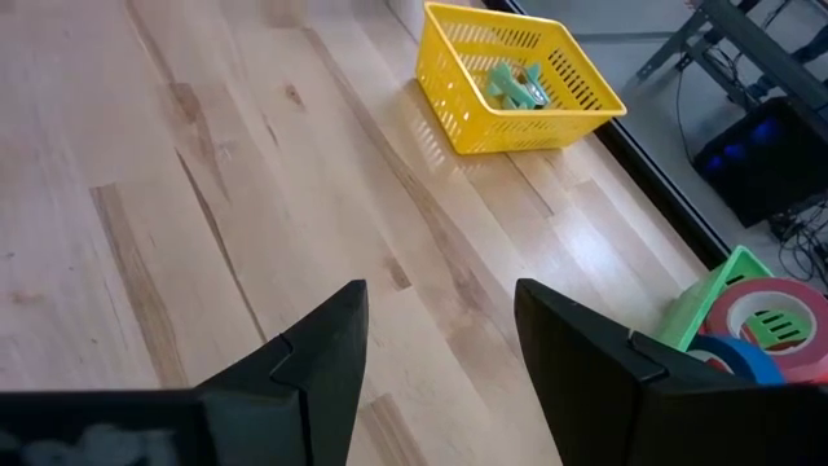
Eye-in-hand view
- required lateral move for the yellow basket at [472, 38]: Right
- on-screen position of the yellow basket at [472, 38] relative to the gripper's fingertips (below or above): Above
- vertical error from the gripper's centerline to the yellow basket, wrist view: 8.3 cm up
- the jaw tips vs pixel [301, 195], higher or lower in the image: Lower
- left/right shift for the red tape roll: 21.9 cm to the right
